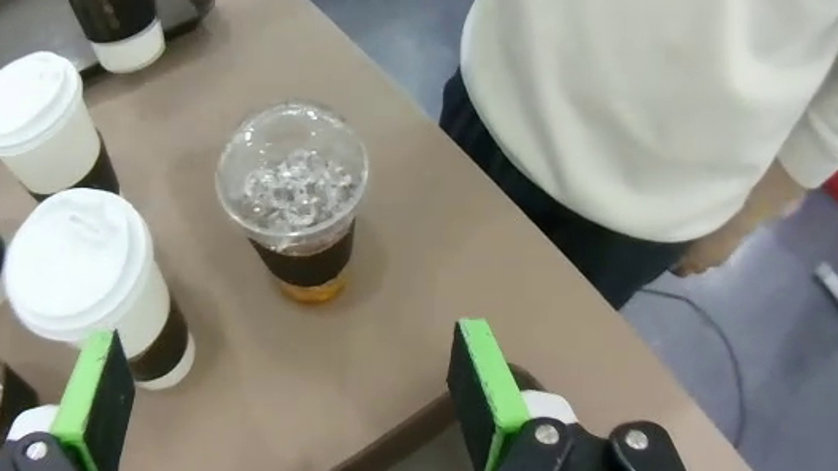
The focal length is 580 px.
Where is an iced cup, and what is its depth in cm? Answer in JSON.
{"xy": [290, 179], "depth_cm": 31.0}
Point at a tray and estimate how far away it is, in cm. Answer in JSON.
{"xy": [18, 18], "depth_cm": 67.9}
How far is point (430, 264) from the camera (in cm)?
45.9
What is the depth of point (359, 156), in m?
0.33
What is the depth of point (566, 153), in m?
0.48
